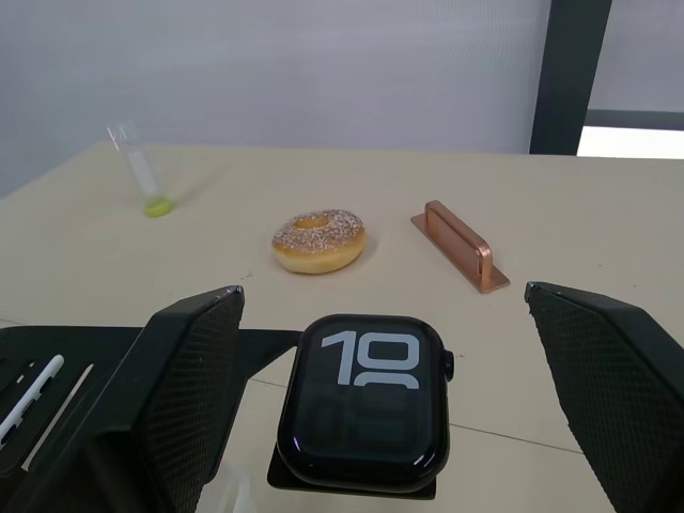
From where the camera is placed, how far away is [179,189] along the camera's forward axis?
58.4 cm

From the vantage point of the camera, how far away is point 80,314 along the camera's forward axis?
398 mm

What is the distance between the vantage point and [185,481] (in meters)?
0.068

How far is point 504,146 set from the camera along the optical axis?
2.452 feet

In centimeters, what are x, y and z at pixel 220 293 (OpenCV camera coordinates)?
(-2.7, 0.9, 9.4)

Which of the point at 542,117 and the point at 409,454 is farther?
the point at 542,117

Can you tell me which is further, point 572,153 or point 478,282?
point 572,153

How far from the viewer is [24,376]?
4.36 inches

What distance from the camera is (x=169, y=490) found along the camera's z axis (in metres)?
0.063

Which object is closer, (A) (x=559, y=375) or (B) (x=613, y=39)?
(A) (x=559, y=375)

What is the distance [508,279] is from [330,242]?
162 mm

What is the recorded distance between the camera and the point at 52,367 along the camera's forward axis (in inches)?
4.41

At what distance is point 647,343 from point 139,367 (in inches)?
3.13

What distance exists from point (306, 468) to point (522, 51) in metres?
0.739

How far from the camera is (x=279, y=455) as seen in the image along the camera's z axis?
8.5 centimetres

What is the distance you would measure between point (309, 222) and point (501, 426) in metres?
0.246

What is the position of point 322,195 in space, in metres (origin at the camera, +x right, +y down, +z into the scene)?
(-0.024, -0.073, 0.525)

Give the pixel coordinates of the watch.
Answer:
(364, 401)
